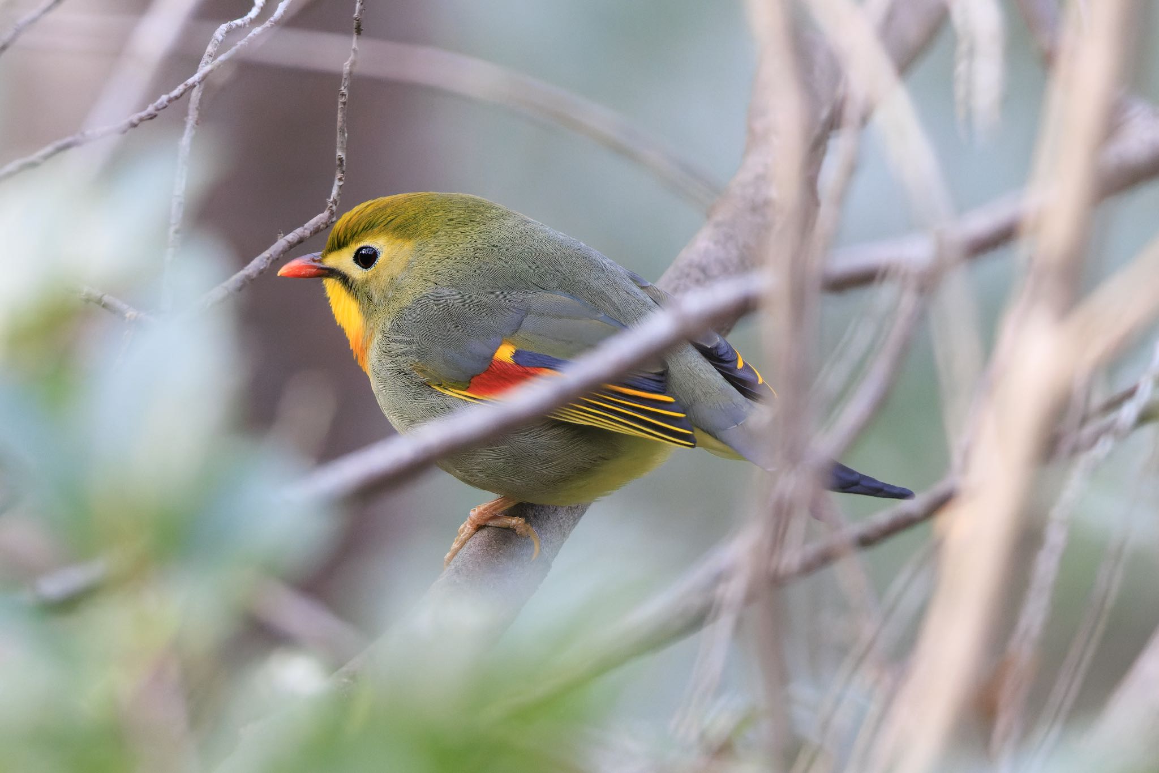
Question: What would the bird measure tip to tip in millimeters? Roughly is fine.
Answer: 135 mm

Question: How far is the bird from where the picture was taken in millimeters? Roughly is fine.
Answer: 329 mm

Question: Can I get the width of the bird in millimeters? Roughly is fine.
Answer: 70 mm

